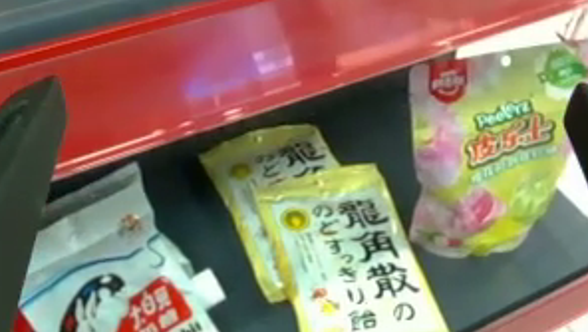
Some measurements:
| distance camera to the surface at [291, 259] (centimetres) | 59.1 |
| the surface at [169, 307] range from camera (centimetres) | 53.9 |
| sensor-to-surface at [364, 46] distance (centimetres) | 22.4 |
| depth separation the surface at [151, 114] to the surface at [489, 146] (centimetres) | 35.6 |
| the surface at [18, 26] camera depth (centimetres) | 18.5 |
